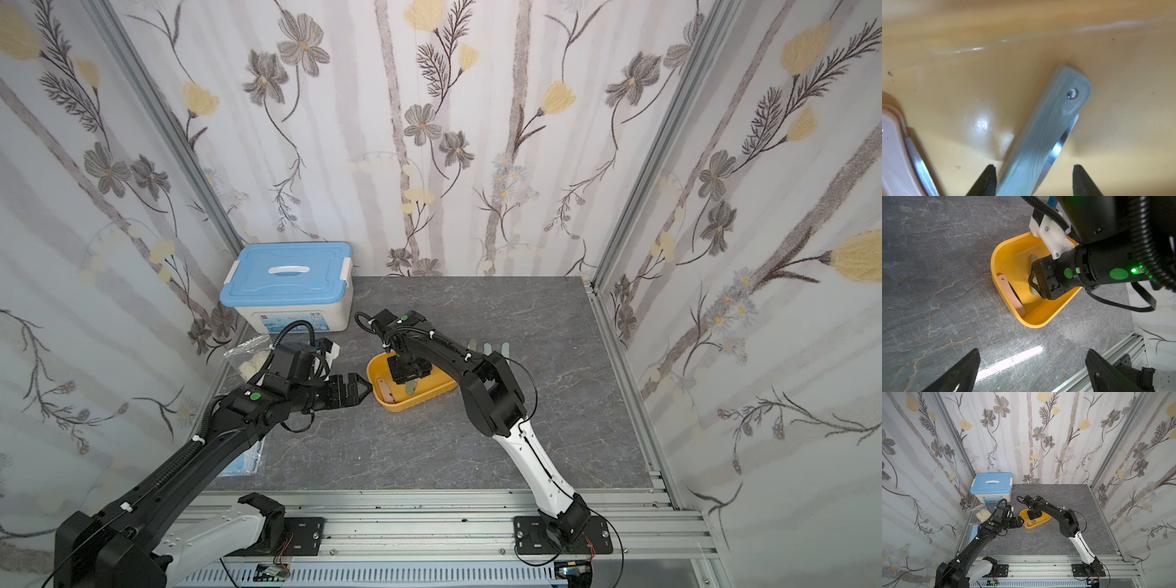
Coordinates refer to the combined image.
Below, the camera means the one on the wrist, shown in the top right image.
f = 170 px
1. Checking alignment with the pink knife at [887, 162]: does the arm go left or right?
left
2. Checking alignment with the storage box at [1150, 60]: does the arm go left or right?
right
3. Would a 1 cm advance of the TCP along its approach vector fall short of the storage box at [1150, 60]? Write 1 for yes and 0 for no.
1
